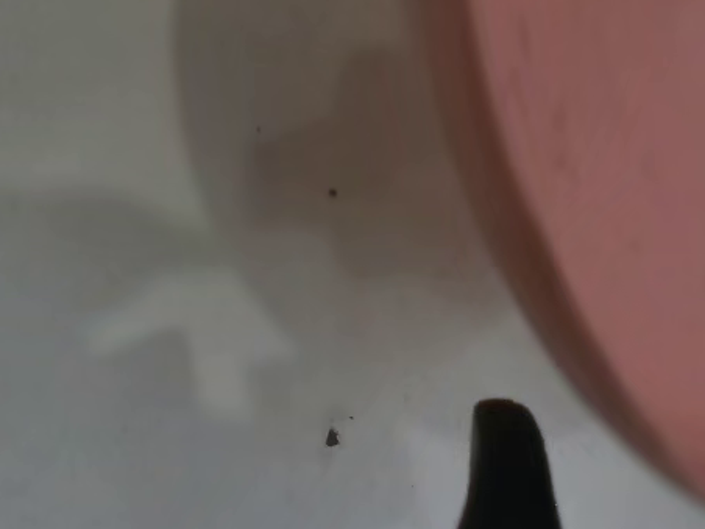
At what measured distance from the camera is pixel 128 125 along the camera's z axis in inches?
9.04

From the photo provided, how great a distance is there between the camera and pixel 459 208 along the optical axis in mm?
267

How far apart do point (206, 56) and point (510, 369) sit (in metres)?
0.121

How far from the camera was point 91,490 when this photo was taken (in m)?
0.225

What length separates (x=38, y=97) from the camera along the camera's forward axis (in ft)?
0.726

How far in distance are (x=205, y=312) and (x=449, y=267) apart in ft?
0.233

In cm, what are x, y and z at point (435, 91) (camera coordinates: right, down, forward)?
(2.3, -4.8, 26.4)

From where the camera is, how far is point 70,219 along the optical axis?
0.224 meters

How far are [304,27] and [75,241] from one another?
80 mm

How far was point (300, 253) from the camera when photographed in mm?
247

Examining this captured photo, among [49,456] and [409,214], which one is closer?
[49,456]

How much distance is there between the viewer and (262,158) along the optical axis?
0.243m

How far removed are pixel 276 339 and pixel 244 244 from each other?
2.6 cm

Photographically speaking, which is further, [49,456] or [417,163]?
[417,163]

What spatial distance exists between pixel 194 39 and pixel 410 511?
136 millimetres

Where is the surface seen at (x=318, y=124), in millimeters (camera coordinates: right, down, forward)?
(-9, -37, 250)

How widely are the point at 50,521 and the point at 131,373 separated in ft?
0.123

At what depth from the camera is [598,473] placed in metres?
0.288

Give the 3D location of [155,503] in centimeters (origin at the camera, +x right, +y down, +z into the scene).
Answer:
(-4.7, 5.7, 23.2)

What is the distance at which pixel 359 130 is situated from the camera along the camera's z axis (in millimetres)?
255
